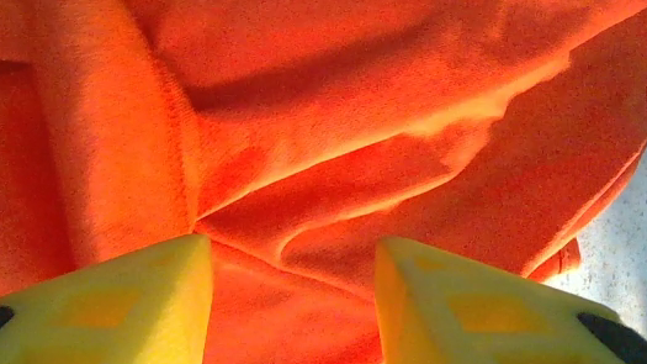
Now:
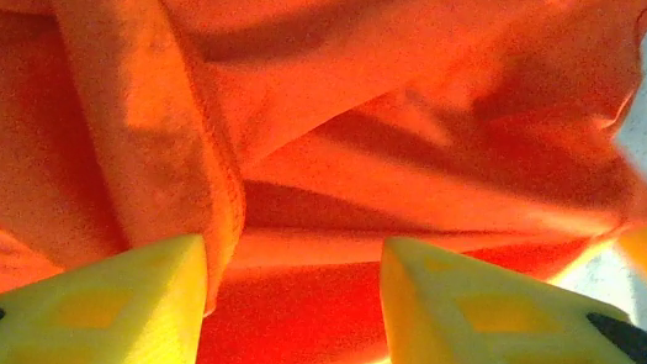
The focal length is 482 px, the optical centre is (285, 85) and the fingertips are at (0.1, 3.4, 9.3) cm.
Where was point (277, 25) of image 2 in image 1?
[277, 73]
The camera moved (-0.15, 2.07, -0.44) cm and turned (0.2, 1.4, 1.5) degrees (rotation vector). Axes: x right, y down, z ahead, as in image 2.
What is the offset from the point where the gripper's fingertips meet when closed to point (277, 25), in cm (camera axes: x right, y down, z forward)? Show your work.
Same point in image 1: (277, 73)
Lens distortion: small
Without the rotation = (277, 73) rotated by (-0.2, -1.4, -1.5) degrees = (265, 75)
Parallax in y = 75 − 25 = 50 px
Pixels from centre = 75 − 85 = -10 px
Depth = (focal length × move down − pixels from centre × move ahead) ÷ parallax = (482 × 2.07 − (-10) × (-0.44)) ÷ 50 = (997.74 − 4.4) ÷ 50 = 993.34 ÷ 50 = 19.9 cm
Right of the camera = (x − centre x) × depth ÷ focal length = (277 − 285) × 19.9 ÷ 482 = -0.3 cm
Down from the camera = (y − centre y) × depth ÷ focal length = (25 − 85) × 19.9 ÷ 482 = -2.5 cm
Offset = (right, down, depth) − fingertips = (-0.3, -2.5, 19.9) − (0.1, 3.4, 9.3) = (-0.4, -5.9, 10.6) cm
Between the fingers? no
